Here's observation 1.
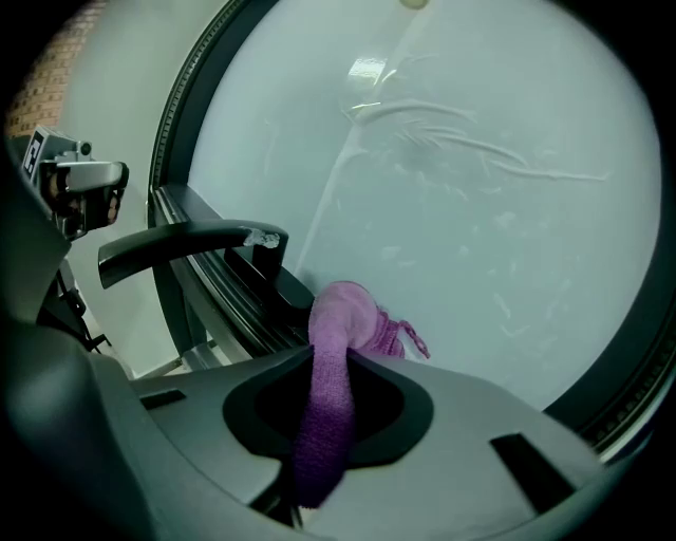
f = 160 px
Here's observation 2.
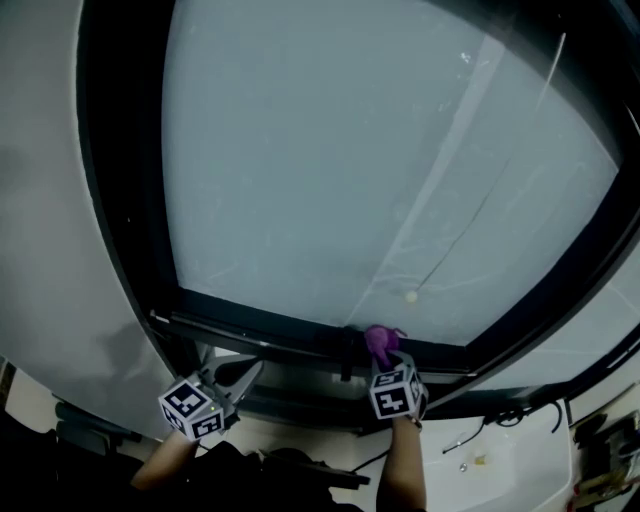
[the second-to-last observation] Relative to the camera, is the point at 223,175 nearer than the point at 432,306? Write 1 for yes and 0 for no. 0
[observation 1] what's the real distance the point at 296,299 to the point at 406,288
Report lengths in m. 0.090 m
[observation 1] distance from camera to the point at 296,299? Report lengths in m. 0.120 m
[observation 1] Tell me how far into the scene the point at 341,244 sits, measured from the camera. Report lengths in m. 0.144 m
